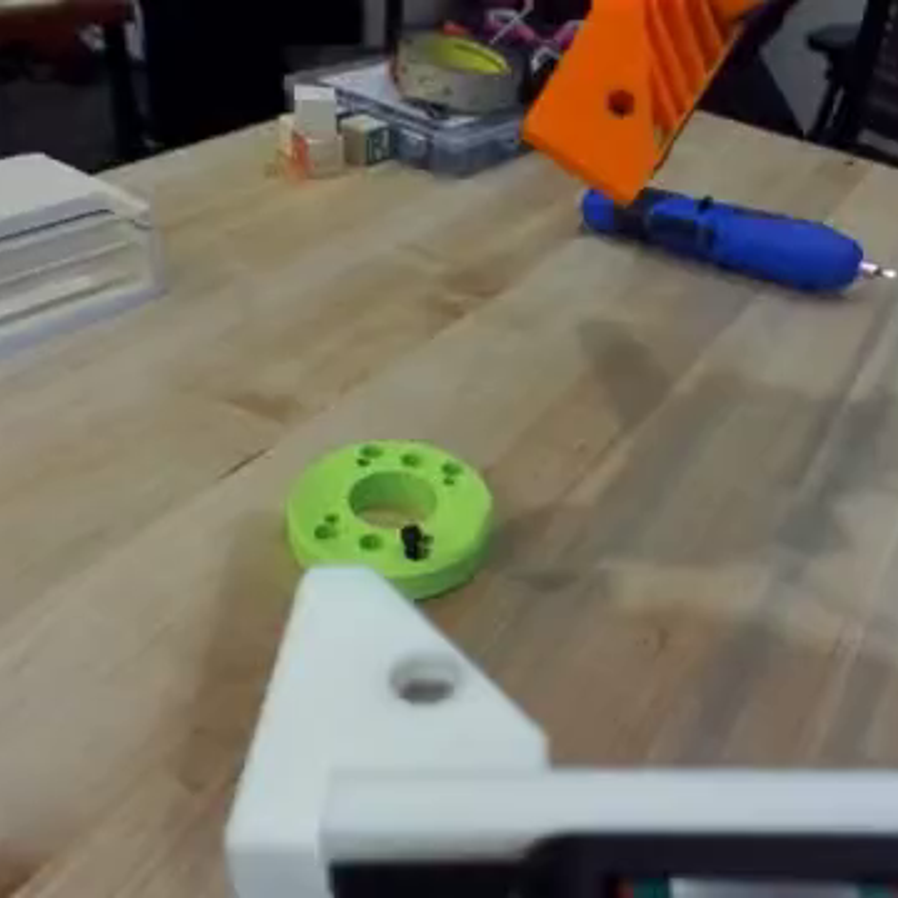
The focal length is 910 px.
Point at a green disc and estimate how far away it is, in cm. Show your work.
Location: (390, 485)
Edge pixels: (296, 482), (484, 542)
Size in the image = √((484 - 296)² + (542 - 482)²) = 197 px
Actual size ≈ 8.6 cm
Depth = focal length · actual size / size in the image = 910 · 8.6 / 197 = 39.7 cm
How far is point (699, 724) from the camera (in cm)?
34.3
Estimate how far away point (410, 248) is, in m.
0.626
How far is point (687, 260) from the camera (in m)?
0.670
